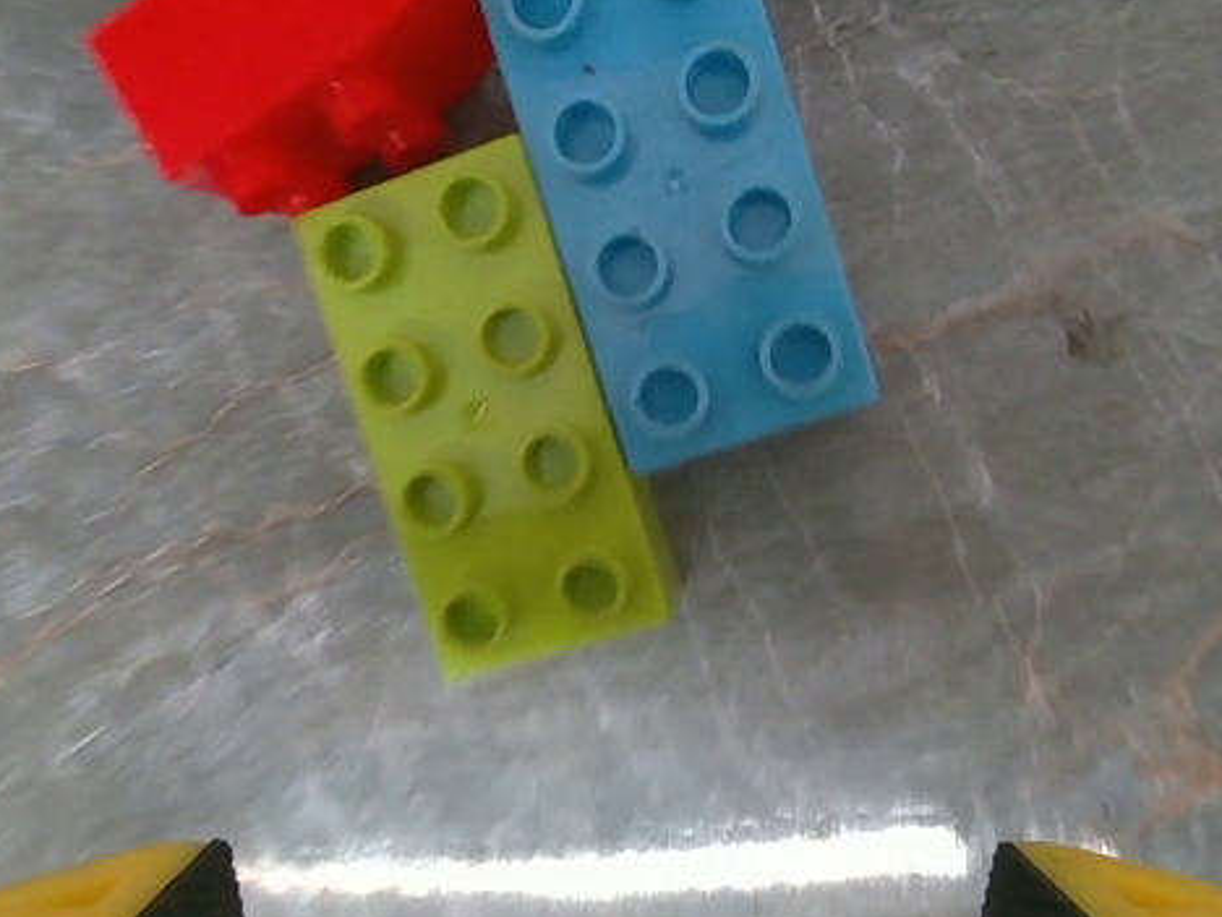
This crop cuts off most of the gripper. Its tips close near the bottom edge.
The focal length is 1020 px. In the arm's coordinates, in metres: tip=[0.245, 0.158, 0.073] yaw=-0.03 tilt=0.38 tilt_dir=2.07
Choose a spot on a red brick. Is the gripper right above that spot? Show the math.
Red brick: at (309, 32)
Spot straight below the gripper: (686, 695)
Error right in the image ≈ -0.041 m
Error up in the image ≈ 0.085 m
Image right, in the arm's axes = (cos(yaw), sin(yaw)) = (cos(-0.03), sin(-0.03)) = (1.000, -0.030)
Image up, in the arm's axes = (-sin(yaw), cos(yaw)) = (0.030, 1.000)
Move = error right × image right + error up × image up = -0.041 × (1.000, -0.030) + 0.085 × (0.030, 1.000) = (-0.038, 0.086) m
Target = tip + move = (0.245, 0.158) + (-0.038, 0.086) = (0.207, 0.244) m
Length of the move = √((-0.038)² + 0.086²) = 0.094 m
Lined up (within 0.02 m)? 0.094 ≥ 0.02, so no
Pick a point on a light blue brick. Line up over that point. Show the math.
Light blue brick: at (674, 176)
Spot straight below the gripper: (686, 695)
Error right in the image ≈ 0.000 m
Error up in the image ≈ 0.070 m
Image right, in the arm's axes = (cos(yaw), sin(yaw)) = (cos(-0.03), sin(-0.03)) = (1.000, -0.030)
Image up, in the arm's axes = (-sin(yaw), cos(yaw)) = (0.030, 1.000)
Move = error right × image right + error up × image up = 0.000 × (1.000, -0.030) + 0.070 × (0.030, 1.000) = (0.002, 0.070) m
Target = tip + move = (0.245, 0.158) + (0.002, 0.070) = (0.247, 0.228) m
Length of the move = √(0.002² + 0.070²) = 0.070 m
Lined up to begin with (within 0.02 m)? 0.070 ≥ 0.02, so no
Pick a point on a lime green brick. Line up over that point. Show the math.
Lime green brick: at (486, 442)
Spot straight below the gripper: (686, 695)
Error right in the image ≈ -0.023 m
Error up in the image ≈ 0.038 m
Image right, in the arm's axes = (cos(yaw), sin(yaw)) = (cos(-0.03), sin(-0.03)) = (1.000, -0.030)
Image up, in the arm's axes = (-sin(yaw), cos(yaw)) = (0.030, 1.000)
Move = error right × image right + error up × image up = -0.023 × (1.000, -0.030) + 0.038 × (0.030, 1.000) = (-0.022, 0.039) m
Target = tip + move = (0.245, 0.158) + (-0.022, 0.039) = (0.223, 0.197) m
Length of the move = √((-0.022)² + 0.039²) = 0.045 m
Lined up to begin with (within 0.02 m)? 0.045 ≥ 0.02, so no
